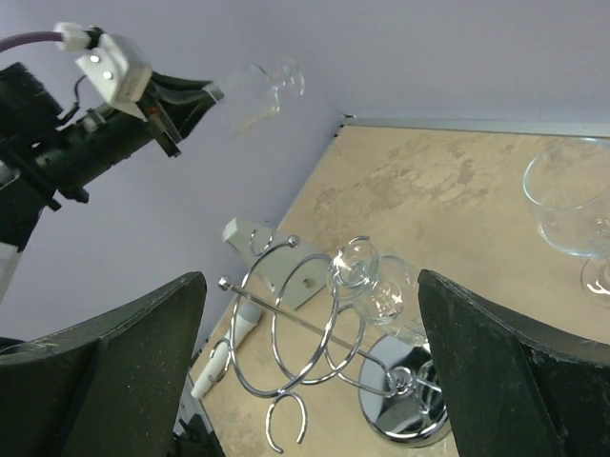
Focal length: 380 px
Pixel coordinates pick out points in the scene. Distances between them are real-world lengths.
Work out how far the spot at (68, 232) is from the spot at (531, 26). Answer: 82.6 centimeters
Work out how far the spot at (225, 412) is from the spot at (417, 332). Answer: 51.6 centimeters
Work out how far the spot at (330, 209) is from the spot at (463, 373). Answer: 69.9 centimeters
Is it the spot at (225, 412) or the spot at (417, 332) that's farther from the camera? Answer: The spot at (225, 412)
For this image, determine the depth of the spot at (37, 158). Answer: 36.9 centimeters
What's the camera's distance to the spot at (531, 26)? Answer: 42.8 centimeters
How far does the camera sit from the spot at (330, 209)? Answer: 79.3 centimeters
If I'm looking through this camera, how far away is the spot at (68, 232)? Answer: 72.8 centimeters
